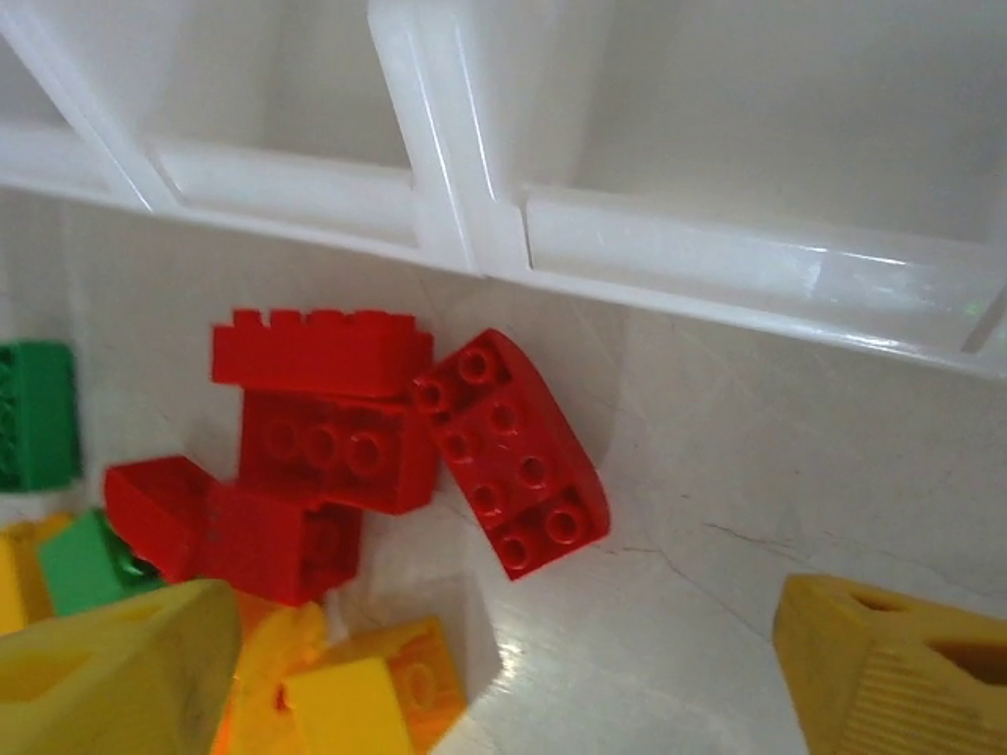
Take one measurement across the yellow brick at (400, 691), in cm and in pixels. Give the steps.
True span ≈ 4.9 cm
Edges: (297, 721), (457, 675)
Span in the image = √((457 - 297)² + (721 - 675)²) = 166 px
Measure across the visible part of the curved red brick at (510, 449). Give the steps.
True span ≈ 6.2 cm
Edges: (456, 351), (568, 552)
Span in the image = √((568 - 456)² + (552 - 351)²) = 230 px
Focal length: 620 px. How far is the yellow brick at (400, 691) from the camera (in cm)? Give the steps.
Distance from the camera = focal length · true span / span in the image = 620 · 4.9 / 166 = 18.3 cm
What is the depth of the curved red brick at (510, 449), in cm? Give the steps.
Distance from the camera = focal length · true span / span in the image = 620 · 6.2 / 230 = 16.7 cm
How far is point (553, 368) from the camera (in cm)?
18.2
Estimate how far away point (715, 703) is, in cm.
16.5
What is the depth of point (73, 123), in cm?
18.3
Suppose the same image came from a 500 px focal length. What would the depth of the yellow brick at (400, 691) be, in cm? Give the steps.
Distance from the camera = focal length · true span / span in the image = 500 · 4.9 / 166 = 14.8 cm
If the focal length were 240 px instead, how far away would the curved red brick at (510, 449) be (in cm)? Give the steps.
Distance from the camera = focal length · true span / span in the image = 240 · 6.2 / 230 = 6.5 cm
